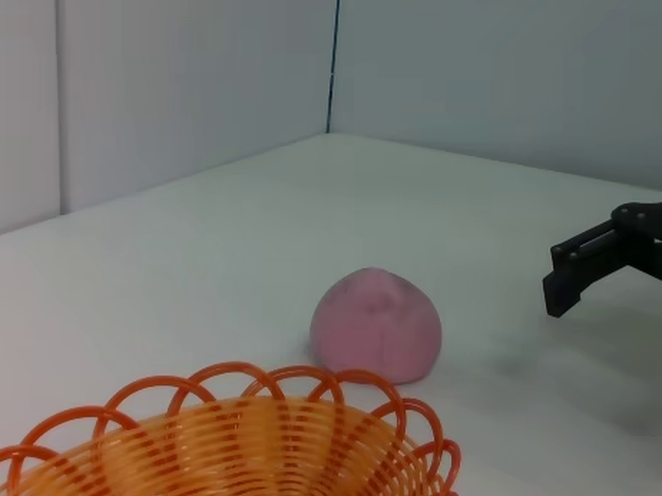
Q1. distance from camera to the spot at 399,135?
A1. 904 mm

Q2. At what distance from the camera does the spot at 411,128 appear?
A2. 897 mm

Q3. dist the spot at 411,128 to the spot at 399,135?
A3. 16 mm

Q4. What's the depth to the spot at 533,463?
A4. 363 mm

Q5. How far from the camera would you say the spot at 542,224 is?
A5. 672 mm

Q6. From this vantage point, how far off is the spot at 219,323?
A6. 468 mm

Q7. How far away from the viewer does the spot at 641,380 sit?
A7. 439 mm

